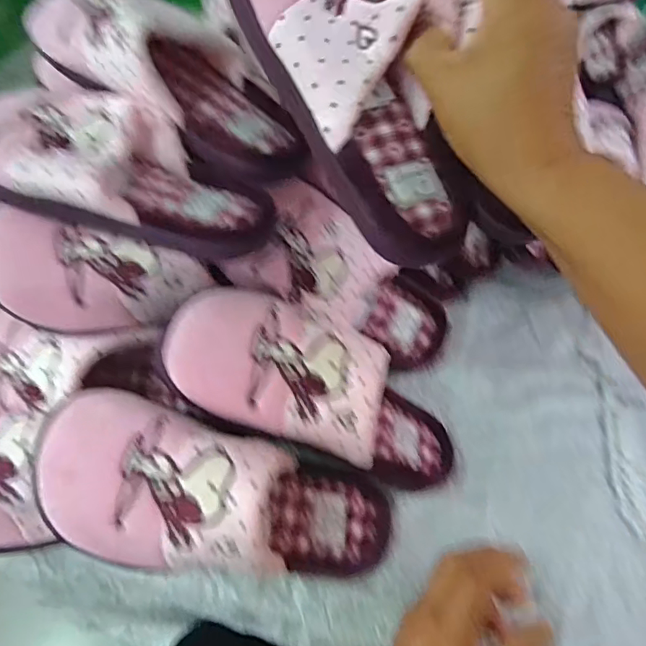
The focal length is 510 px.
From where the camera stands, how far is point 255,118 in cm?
38.8

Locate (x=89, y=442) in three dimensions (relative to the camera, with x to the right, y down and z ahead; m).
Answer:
(-0.135, 0.069, 0.297)

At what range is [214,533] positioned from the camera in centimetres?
29.6

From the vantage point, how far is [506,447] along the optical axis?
1.450 ft

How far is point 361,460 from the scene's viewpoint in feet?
1.181

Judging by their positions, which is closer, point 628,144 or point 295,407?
point 295,407

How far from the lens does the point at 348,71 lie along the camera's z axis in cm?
28.1

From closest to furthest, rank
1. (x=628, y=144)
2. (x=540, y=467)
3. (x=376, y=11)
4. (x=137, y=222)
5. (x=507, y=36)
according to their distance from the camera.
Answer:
(x=507, y=36)
(x=376, y=11)
(x=137, y=222)
(x=540, y=467)
(x=628, y=144)

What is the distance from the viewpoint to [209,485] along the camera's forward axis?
11.68 inches

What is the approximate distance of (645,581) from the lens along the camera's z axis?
388 mm

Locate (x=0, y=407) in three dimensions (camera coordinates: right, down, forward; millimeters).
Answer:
(-236, 62, 376)

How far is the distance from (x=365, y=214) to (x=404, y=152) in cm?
4.8

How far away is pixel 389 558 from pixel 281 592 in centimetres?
8.2

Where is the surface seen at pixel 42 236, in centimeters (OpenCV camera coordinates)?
(-18.8, -5.8, 34.5)

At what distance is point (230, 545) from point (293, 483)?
8.2 centimetres

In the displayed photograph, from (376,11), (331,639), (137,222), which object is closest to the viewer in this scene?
(376,11)

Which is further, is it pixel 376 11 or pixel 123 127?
pixel 123 127

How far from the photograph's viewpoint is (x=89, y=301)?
359 millimetres

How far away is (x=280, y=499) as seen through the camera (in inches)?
14.32

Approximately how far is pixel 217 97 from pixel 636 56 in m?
0.814

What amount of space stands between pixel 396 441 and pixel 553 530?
14.3cm

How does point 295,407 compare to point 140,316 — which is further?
point 140,316

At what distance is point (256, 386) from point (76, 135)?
8.44 inches
